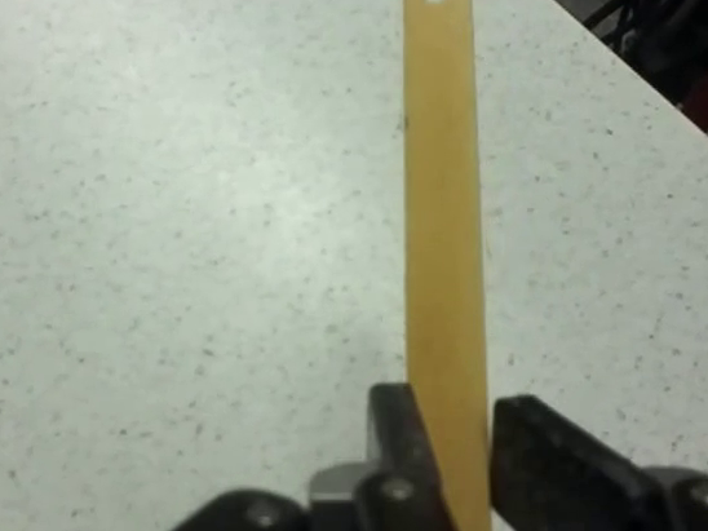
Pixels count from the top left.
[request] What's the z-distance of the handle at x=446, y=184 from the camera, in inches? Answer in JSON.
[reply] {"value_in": 7}
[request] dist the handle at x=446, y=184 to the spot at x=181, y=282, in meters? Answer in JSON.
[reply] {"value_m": 0.12}
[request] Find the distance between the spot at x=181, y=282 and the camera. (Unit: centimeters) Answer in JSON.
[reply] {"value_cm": 27}
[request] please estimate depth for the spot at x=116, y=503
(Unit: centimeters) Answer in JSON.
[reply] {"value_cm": 24}
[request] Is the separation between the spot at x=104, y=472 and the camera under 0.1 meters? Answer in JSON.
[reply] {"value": false}
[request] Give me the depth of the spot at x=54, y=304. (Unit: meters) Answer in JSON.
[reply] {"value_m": 0.26}
